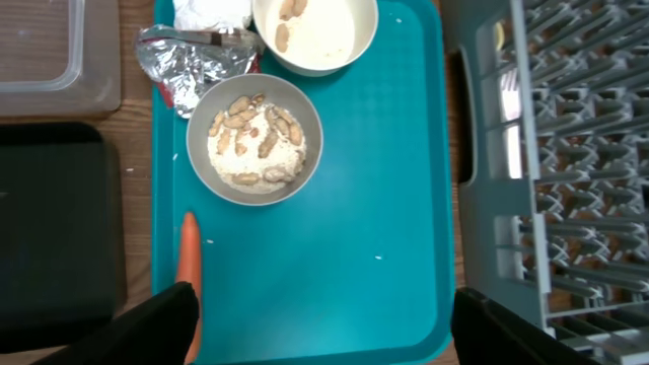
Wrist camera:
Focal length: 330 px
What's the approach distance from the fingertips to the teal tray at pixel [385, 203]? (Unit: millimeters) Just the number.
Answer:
242
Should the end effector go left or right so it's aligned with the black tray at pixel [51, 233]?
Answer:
left
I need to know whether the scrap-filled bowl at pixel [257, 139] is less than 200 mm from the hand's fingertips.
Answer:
Nope.
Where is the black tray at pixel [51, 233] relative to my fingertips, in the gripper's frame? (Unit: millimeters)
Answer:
left: 259, down: 106 and forward: 184
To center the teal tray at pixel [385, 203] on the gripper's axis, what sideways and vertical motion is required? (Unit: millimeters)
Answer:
right: 66 and down: 105
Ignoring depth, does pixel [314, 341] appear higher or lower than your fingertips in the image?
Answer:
Lower.
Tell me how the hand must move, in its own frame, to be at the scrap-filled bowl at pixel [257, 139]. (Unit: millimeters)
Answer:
left: 68, down: 33 and forward: 245
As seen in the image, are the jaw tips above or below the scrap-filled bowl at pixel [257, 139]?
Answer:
Below.
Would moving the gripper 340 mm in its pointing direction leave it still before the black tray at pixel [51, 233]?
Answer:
Nope.
